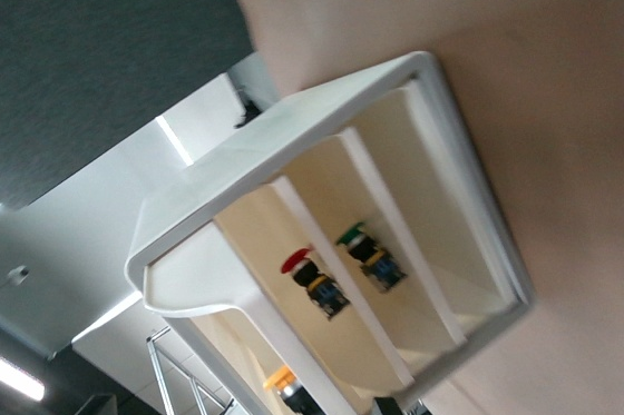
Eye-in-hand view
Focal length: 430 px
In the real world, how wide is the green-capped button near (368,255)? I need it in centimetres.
3.1 cm
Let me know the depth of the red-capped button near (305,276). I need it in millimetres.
455 mm
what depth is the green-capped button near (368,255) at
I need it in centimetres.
46.2 cm
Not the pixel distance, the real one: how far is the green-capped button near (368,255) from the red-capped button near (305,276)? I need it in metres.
0.071 m
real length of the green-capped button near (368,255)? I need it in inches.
3.1 in
